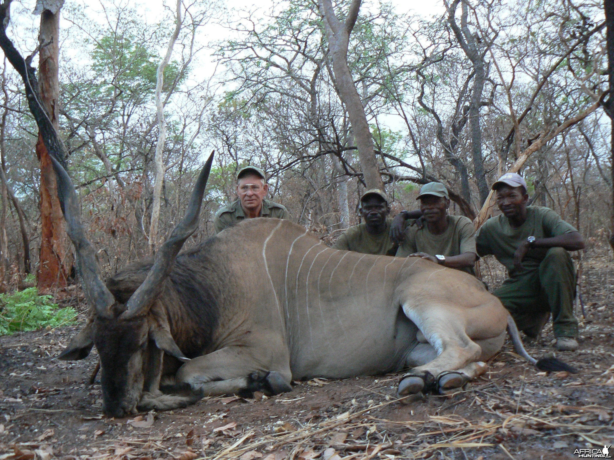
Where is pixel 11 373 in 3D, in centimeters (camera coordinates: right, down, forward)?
(-213, 104, 395)

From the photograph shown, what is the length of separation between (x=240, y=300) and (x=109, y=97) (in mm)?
12187

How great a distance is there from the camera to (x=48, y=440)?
269 cm

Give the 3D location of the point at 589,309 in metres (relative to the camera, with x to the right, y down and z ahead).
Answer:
(2.61, 0.74, 5.05)

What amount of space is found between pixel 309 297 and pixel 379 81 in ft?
30.1

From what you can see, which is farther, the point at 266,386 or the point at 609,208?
the point at 609,208

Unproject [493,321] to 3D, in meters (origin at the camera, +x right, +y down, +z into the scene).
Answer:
(1.21, 0.60, 3.56)

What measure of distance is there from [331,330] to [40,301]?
4134 millimetres

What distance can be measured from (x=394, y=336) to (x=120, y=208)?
17.0 ft

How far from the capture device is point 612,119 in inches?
128

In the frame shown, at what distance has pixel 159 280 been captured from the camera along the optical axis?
124 inches

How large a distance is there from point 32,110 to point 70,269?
2.28 m

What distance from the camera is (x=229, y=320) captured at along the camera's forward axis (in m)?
3.64

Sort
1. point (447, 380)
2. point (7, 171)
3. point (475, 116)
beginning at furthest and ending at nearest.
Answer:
point (7, 171), point (475, 116), point (447, 380)

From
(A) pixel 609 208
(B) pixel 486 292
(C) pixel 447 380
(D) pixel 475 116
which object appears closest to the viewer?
(C) pixel 447 380

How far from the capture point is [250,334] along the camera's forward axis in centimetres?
358

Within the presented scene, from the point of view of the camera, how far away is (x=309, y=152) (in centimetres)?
1251

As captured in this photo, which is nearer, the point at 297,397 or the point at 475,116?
the point at 297,397

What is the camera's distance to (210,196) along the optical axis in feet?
59.7

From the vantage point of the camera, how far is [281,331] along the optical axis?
369 centimetres

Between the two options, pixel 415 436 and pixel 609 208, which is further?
pixel 609 208

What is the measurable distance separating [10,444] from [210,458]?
1.04m

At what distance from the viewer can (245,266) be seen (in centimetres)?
382
